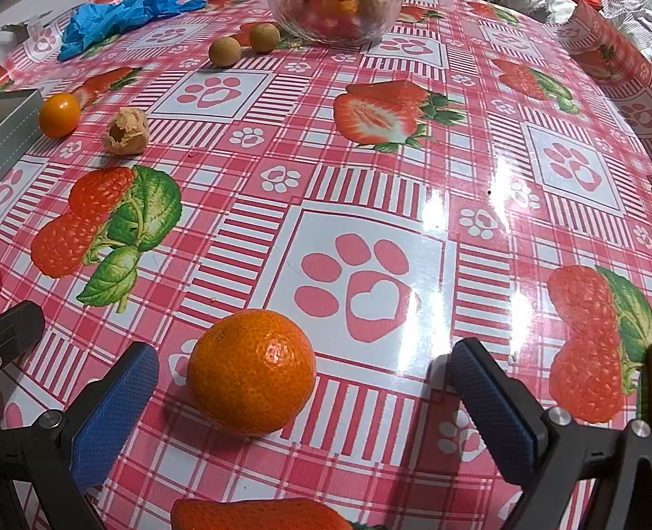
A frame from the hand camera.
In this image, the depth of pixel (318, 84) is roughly 21 cm.
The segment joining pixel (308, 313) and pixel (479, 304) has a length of 7 cm.
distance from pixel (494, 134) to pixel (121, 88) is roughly 28 cm
